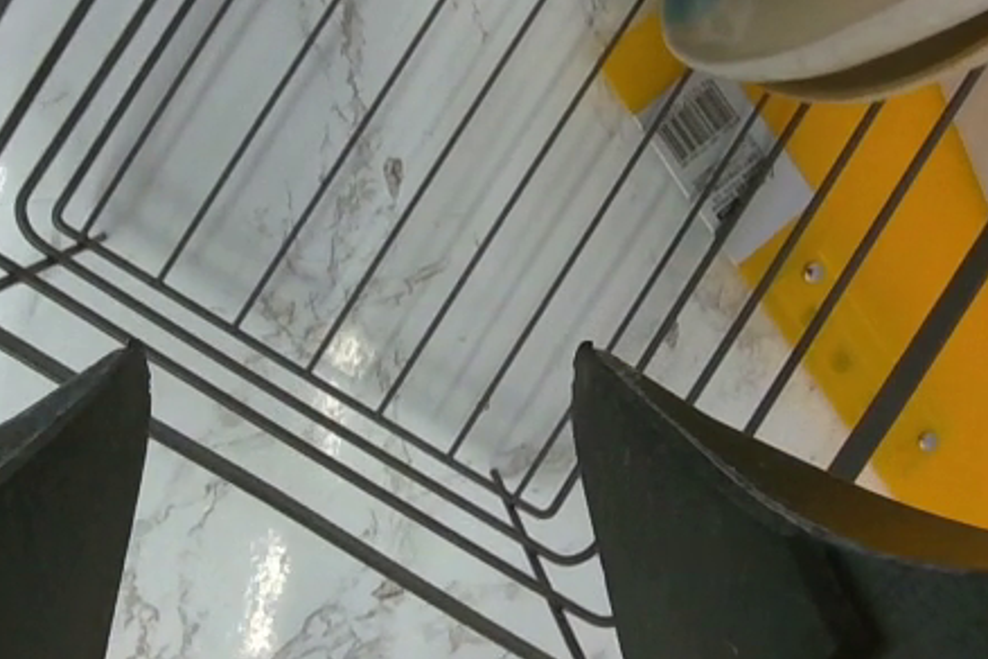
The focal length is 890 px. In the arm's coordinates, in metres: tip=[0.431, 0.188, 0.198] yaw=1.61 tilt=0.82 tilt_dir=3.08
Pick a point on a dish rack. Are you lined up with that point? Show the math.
Dish rack: at (310, 145)
Spot straight below the gripper: (310, 283)
Error right in the image ~ 0.000 m
Error up in the image ~ 0.051 m
Image right, in the arm's axes = (cos(yaw), sin(yaw)) = (cos(1.61), sin(1.61)) = (-0.039, 0.999)
Image up, in the arm's axes = (-sin(yaw), cos(yaw)) = (-0.999, -0.039)
Move = error right * image right + error up * image up = 0.000 * (-0.039, 0.999) + 0.051 * (-0.999, -0.039) = (-0.051, -0.002) m
New position = tip + move = (0.431, 0.188) + (-0.051, -0.002) = (0.380, 0.186) m
Length of the move = sqrt((-0.051)**2 + (-0.002)**2) = 0.051 m
Lined up (within 0.02 m)? 0.051 >= 0.02, so no
